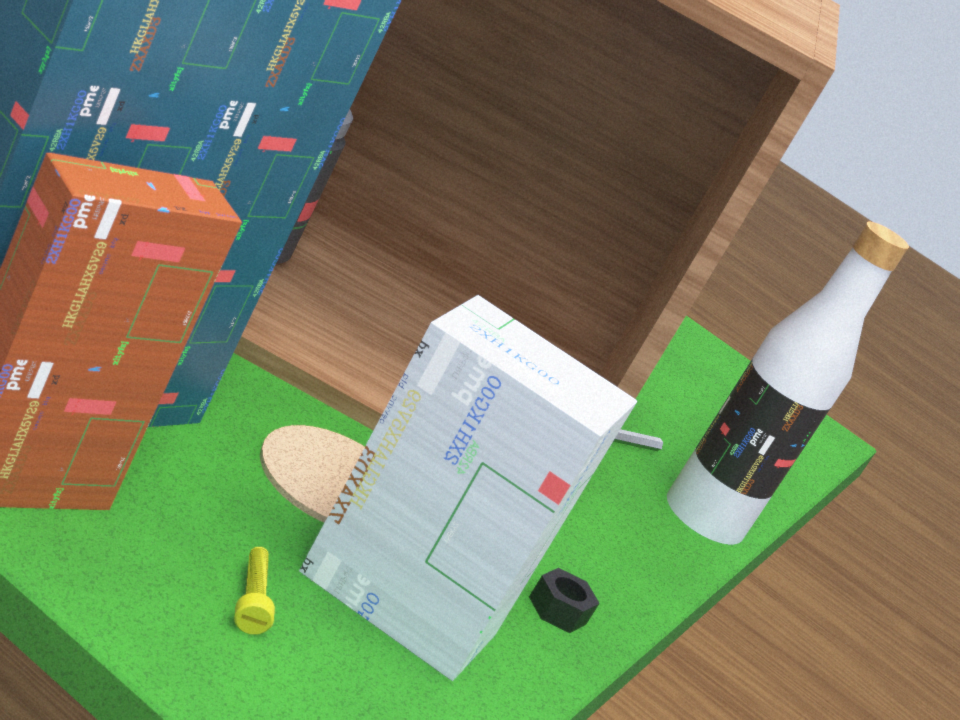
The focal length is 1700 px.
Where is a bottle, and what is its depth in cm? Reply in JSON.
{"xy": [782, 396], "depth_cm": 108.9}
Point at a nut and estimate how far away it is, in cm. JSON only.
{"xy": [563, 600], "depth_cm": 95.2}
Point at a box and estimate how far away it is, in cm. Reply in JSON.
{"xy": [97, 321], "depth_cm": 77.8}
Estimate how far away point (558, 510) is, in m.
0.833
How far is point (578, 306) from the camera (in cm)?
121.4
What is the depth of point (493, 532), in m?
0.838
